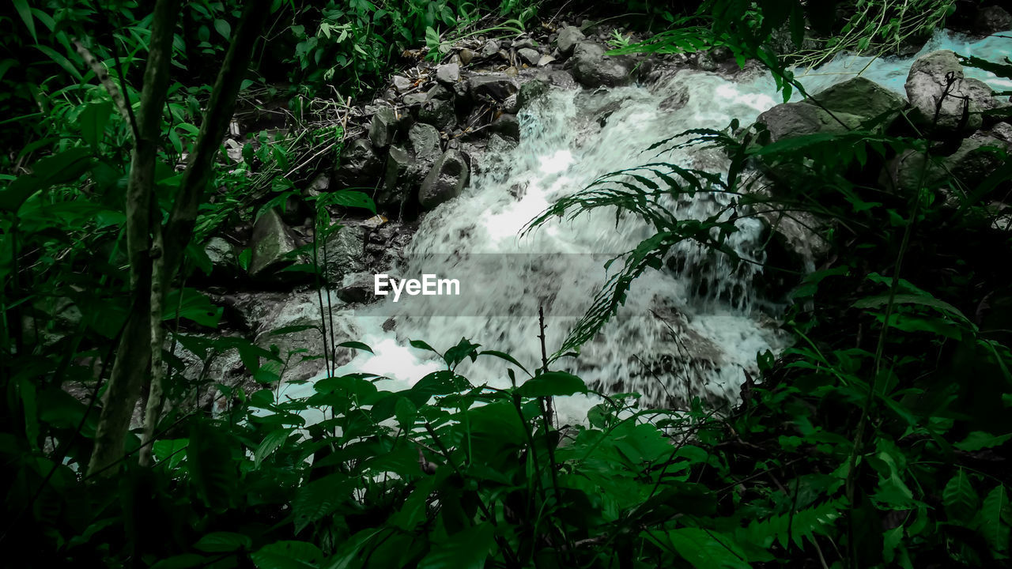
Query: How far from the point at (516,307) is the point at (583,126)?
a) 2.0 m
b) 1.0 m
Result: a
Query: Tell me how far it is between the point at (957,1) and the wet rock at (838,107).
a) 13.3 m
b) 2.2 m
c) 7.3 m
d) 4.0 m
Result: b
Query: Give me the difference in range between the wet rock at (838,107) and the broad green leaf at (552,385), the first being farther.
a) 2.8 m
b) 4.7 m
Result: a
Query: Please estimate how far the point at (400,190) lies from the broad green leaf at (552,385).
a) 3.1 m
b) 1.4 m
c) 4.6 m
d) 2.1 m
Result: c
